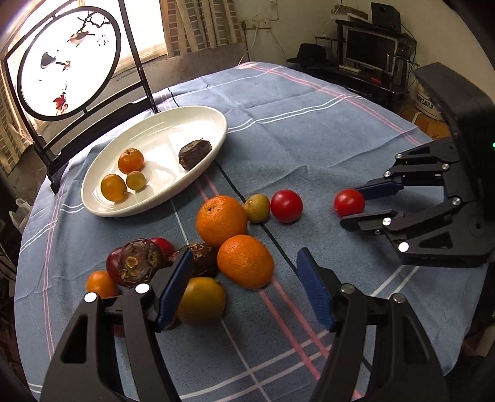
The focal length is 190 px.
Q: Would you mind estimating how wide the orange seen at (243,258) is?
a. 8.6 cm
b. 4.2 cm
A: b
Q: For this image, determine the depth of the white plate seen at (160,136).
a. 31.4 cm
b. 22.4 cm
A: a
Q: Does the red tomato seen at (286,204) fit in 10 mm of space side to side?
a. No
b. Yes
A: a
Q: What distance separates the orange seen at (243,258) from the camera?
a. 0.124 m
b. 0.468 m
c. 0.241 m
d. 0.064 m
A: a
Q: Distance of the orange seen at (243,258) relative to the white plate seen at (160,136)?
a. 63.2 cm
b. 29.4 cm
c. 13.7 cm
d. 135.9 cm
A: b
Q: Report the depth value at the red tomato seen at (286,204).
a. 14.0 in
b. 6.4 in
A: b
